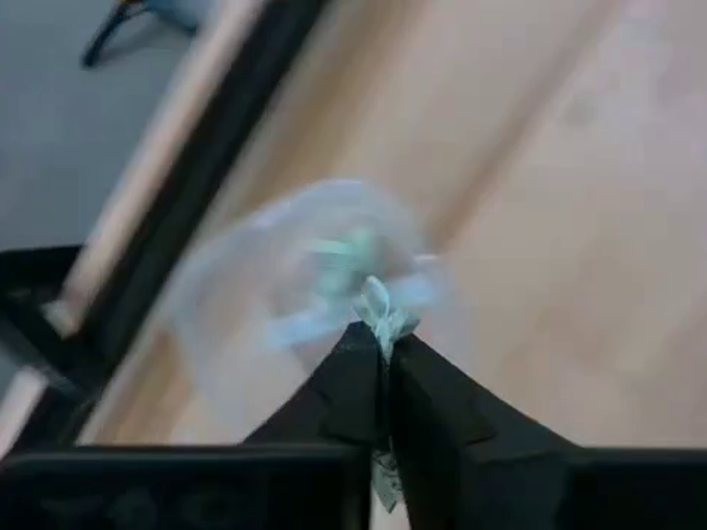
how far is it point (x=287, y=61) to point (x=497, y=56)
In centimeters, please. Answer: 8.4 cm
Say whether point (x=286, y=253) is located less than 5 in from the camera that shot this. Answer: Nope
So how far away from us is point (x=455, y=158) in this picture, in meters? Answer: 0.190 m
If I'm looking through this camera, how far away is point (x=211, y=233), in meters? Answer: 0.212 m
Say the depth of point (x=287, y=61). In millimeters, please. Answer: 199 mm
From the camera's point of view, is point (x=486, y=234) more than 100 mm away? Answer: Yep
